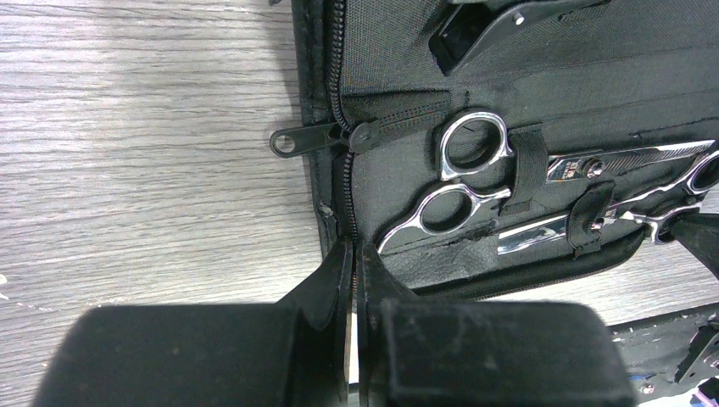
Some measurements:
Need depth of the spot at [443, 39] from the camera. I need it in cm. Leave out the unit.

12

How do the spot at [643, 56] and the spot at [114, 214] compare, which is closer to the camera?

spot at [114, 214]

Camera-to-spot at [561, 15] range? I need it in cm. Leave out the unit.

12

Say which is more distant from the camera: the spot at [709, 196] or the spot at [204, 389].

spot at [709, 196]

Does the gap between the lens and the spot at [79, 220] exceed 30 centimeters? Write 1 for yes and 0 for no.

0

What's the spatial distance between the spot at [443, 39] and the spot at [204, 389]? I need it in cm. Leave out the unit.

12

